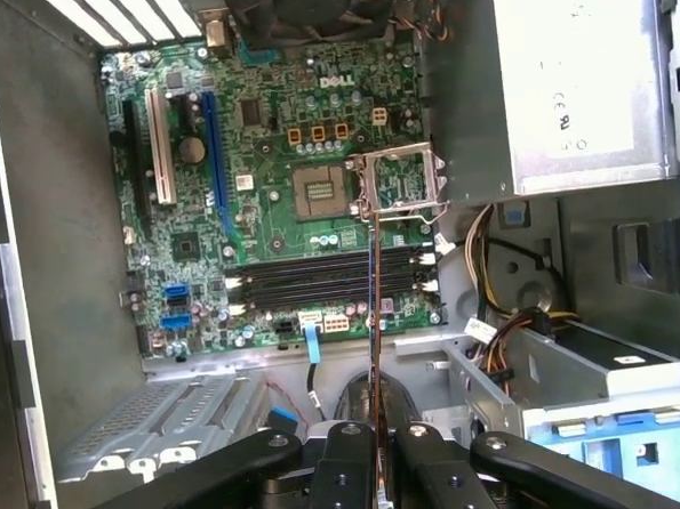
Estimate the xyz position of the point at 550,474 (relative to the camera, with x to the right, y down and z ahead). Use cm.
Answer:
(4.4, 4.6, 9.3)

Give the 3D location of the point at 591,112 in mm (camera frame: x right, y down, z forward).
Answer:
(121, -69, 216)

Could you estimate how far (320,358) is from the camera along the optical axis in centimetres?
37.7

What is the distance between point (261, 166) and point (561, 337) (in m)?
0.25

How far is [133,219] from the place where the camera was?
355 mm

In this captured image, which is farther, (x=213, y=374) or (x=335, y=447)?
(x=213, y=374)

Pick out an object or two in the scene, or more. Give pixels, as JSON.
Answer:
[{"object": "ram", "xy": [373, 323]}]

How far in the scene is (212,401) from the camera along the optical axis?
301 millimetres

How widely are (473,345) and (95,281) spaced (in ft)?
0.95

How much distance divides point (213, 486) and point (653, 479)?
0.736 feet

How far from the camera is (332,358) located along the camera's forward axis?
14.83 inches

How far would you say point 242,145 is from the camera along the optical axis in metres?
0.35

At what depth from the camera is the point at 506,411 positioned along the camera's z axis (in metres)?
0.24

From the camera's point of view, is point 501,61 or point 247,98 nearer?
point 501,61

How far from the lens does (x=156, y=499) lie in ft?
0.27

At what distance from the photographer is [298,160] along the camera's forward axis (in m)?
0.35

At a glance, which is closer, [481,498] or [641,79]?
[481,498]

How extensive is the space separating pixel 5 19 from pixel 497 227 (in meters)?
0.36
